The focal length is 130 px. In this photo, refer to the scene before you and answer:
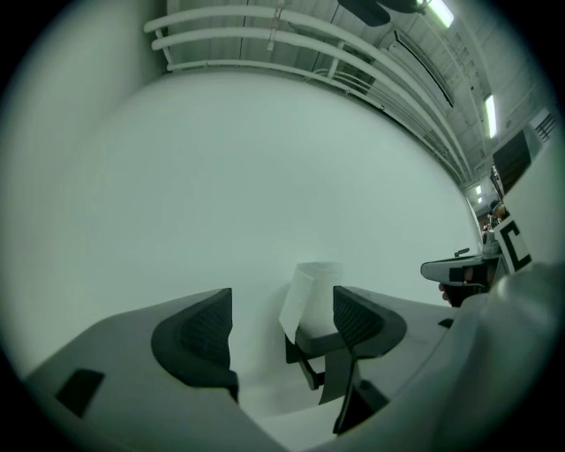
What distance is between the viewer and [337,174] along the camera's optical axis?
366mm

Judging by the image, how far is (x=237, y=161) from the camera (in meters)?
0.306

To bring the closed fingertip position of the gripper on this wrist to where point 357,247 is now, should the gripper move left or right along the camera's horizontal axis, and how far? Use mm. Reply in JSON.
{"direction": "right", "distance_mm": 170}

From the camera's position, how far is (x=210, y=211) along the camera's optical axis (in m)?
0.249

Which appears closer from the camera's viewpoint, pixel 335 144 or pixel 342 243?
pixel 342 243

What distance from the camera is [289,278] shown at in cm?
23.8

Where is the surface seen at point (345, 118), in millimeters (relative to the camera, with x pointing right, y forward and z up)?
(335, 560, 562)

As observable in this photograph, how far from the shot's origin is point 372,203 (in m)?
0.359

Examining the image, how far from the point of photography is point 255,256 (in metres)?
0.239

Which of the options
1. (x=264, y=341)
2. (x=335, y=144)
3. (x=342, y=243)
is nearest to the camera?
(x=264, y=341)

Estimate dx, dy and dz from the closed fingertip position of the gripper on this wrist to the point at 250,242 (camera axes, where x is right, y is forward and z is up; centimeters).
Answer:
(-6.9, 13.6, 1.9)

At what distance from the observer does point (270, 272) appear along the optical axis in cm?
23.5

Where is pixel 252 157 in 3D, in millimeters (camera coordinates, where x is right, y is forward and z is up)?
(-79, 321, 173)

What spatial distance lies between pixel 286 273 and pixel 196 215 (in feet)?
0.687

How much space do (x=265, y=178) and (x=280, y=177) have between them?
3.8cm

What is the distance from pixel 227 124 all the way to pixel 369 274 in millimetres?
595

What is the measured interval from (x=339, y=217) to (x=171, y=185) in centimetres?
40.3

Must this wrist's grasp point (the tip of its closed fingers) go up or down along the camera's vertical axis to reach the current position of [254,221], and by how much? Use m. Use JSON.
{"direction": "up", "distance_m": 0.060}

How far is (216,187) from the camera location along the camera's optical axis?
27.0 cm

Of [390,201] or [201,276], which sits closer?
[201,276]

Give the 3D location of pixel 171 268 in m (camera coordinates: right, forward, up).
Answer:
(-0.202, 0.195, -0.081)

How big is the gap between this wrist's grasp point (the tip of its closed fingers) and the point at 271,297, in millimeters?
139

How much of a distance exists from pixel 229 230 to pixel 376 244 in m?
0.358

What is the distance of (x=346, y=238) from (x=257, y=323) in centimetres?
25.7

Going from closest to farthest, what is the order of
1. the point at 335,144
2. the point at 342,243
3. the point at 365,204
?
the point at 342,243 → the point at 365,204 → the point at 335,144

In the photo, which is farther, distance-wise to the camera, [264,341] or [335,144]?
[335,144]

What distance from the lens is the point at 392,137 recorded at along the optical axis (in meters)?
0.717
